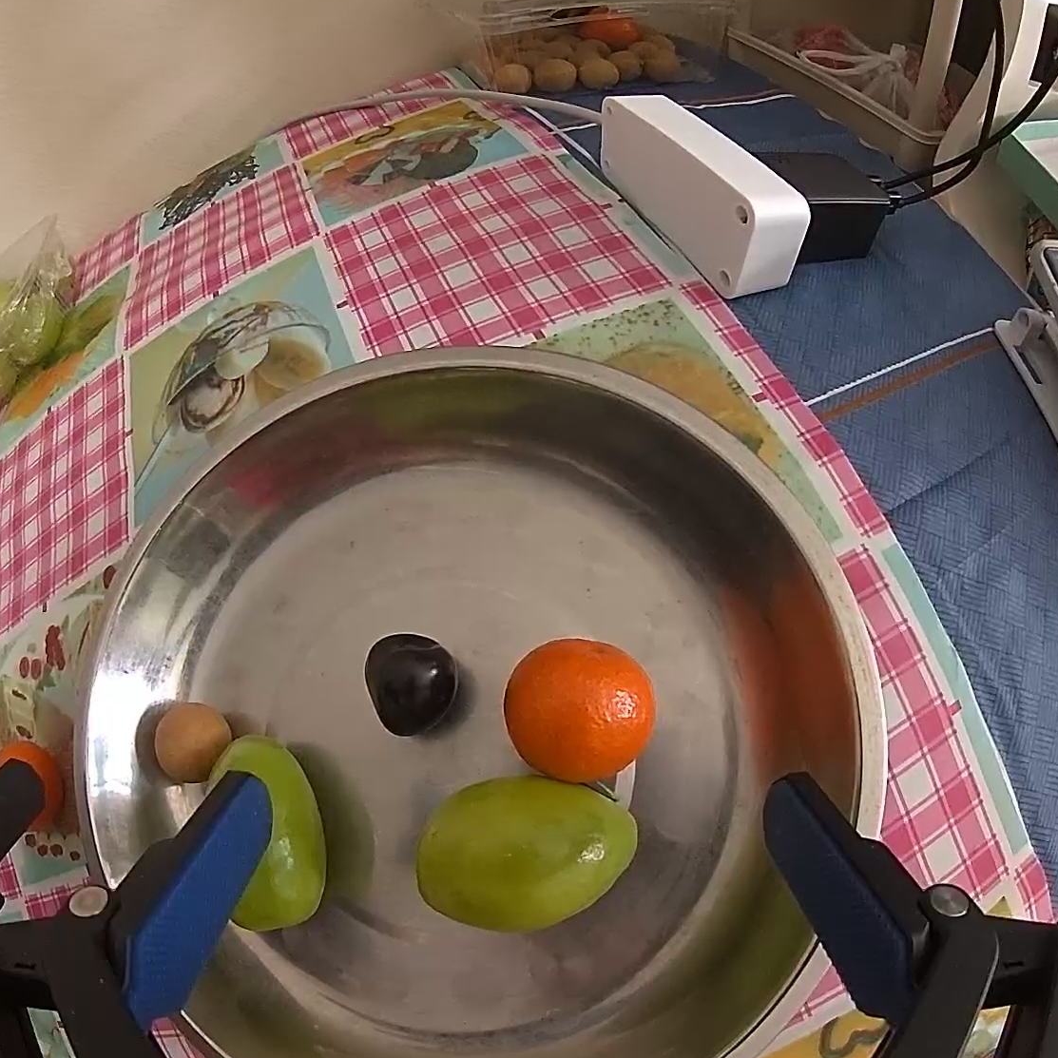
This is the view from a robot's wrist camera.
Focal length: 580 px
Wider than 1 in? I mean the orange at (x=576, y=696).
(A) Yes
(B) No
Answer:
A
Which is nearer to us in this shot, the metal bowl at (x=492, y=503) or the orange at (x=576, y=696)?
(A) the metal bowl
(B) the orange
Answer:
B
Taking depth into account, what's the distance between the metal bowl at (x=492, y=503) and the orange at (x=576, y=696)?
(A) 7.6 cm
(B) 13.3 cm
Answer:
A
